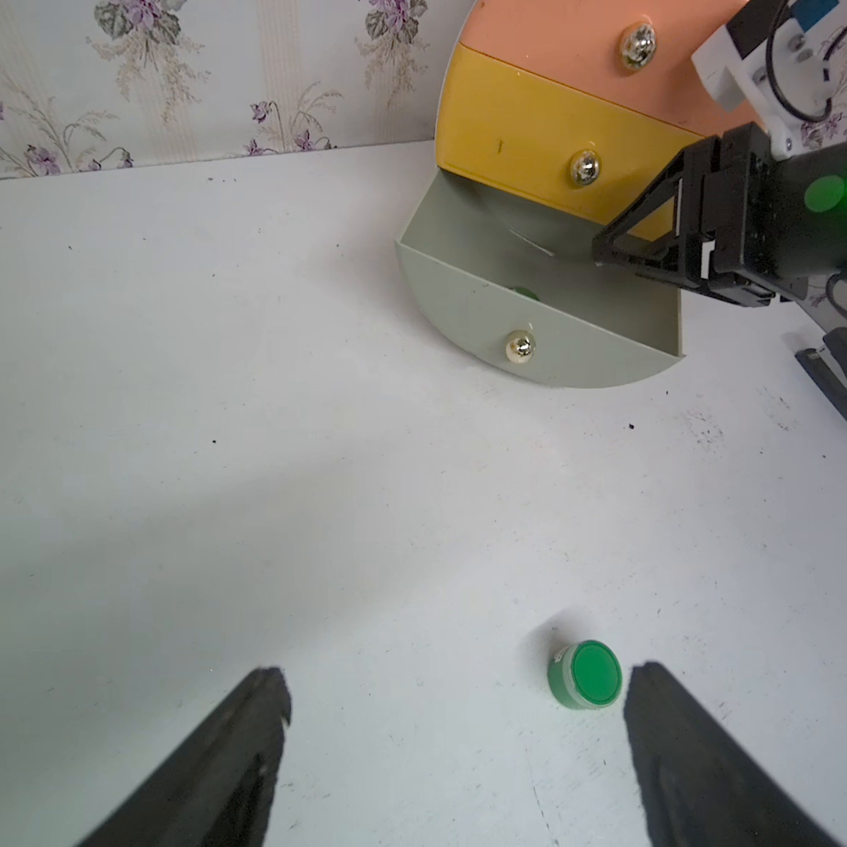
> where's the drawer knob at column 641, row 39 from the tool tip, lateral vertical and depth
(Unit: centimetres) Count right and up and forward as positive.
(+10.9, +14.9, +28.8)
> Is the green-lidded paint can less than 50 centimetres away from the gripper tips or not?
Yes
